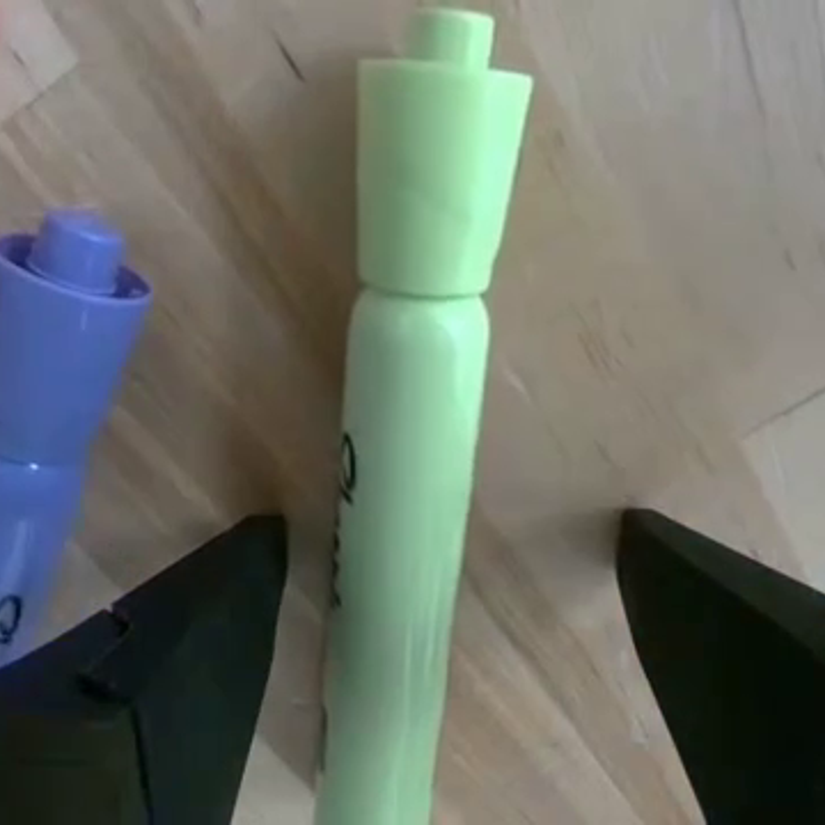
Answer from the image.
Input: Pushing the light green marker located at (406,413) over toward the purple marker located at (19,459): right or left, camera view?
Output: left
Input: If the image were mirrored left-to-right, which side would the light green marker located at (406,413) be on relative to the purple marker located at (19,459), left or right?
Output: left
